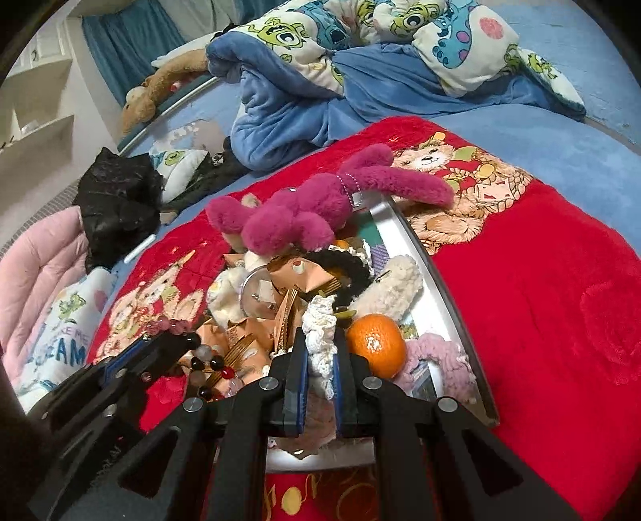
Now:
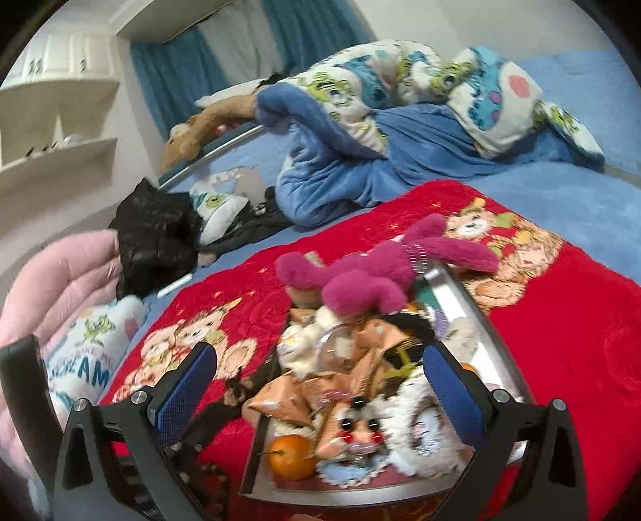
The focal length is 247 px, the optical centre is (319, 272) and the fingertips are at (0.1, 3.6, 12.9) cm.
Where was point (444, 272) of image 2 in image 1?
[389, 206]
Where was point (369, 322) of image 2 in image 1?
[289, 260]
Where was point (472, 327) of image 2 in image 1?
[410, 268]
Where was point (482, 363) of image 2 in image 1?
[425, 309]
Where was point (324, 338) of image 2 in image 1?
[245, 281]
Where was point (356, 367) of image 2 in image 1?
[278, 312]
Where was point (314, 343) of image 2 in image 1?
[235, 287]
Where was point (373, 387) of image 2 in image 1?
[291, 334]
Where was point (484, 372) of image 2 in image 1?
[426, 321]
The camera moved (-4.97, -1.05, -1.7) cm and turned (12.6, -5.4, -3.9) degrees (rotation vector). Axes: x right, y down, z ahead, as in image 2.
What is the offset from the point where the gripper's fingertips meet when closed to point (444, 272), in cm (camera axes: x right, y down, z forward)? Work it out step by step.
Same point in image 1: (389, 206)
Lens distortion: too large to triangulate
Depth ≈ 27.8 cm
Right of the camera ≈ 15.6 cm
Down from the camera ≈ 0.1 cm
Offset = (right, down, depth) − fingertips = (15.6, 0.1, 27.8) − (0.1, 3.6, 12.9) = (15.5, -3.5, 14.9) cm
Between the fingers? no
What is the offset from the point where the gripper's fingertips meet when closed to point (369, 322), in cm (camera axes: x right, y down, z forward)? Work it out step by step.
Same point in image 1: (289, 260)
Lens distortion: small
Corrected for the turn = (289, 260) rotated by (-12.6, 5.4, 3.9) degrees = (311, 313)
Parallax in x = 311 − 369 = -58 px
Pixels from centre = 311 − 319 = -8 px
Depth = (focal length × move right − pixels from centre × move ahead) ÷ parallax = (247 × (-4.97) − (-8) × (-1.7)) ÷ (-58) = (-1227.59 − 13.6) ÷ (-58) = -1241.19 ÷ (-58) = 21.4 cm
Right of the camera ≈ 4.5 cm
Down from the camera ≈ 4.4 cm
Offset = (right, down, depth) − fingertips = (4.5, 4.4, 21.4) − (0.1, 3.6, 12.9) = (4.4, 0.8, 8.5) cm
Between the fingers? no
